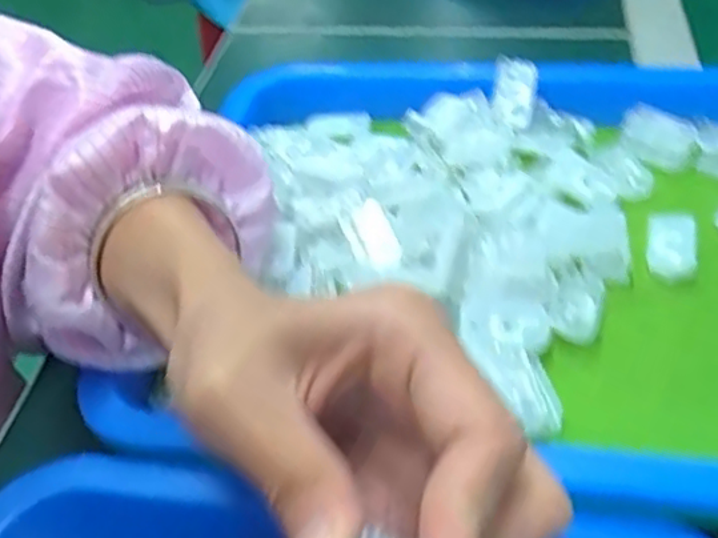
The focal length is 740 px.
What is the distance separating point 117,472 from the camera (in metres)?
0.275

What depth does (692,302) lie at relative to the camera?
0.329 metres

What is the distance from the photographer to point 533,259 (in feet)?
1.055

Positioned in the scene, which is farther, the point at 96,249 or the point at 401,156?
the point at 401,156

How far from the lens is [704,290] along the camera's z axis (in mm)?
331

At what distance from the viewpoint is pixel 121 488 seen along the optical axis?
10.71 inches

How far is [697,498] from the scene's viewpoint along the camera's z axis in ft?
0.771

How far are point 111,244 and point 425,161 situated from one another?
6.83 inches

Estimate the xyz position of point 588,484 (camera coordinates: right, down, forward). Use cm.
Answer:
(7.6, 7.1, 24.3)

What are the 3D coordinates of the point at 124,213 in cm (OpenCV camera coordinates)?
(-8.7, -2.1, 28.1)

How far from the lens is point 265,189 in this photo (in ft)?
1.056

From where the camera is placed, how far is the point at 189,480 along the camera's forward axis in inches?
10.64

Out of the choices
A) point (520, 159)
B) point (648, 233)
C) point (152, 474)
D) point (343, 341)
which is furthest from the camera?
point (520, 159)

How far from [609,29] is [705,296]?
0.909ft

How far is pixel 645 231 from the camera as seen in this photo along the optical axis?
35.2 cm

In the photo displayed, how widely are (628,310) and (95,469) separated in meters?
0.230

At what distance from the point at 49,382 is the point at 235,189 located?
0.115 metres

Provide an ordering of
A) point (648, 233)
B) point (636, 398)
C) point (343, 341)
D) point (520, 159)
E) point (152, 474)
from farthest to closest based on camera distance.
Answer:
point (520, 159)
point (648, 233)
point (636, 398)
point (152, 474)
point (343, 341)

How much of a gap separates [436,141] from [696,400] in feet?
0.595

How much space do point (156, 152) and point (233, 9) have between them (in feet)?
3.478

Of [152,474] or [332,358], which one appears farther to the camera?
[152,474]

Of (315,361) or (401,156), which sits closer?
(315,361)

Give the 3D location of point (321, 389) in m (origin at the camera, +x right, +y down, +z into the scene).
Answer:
(-0.009, 0.029, 0.181)
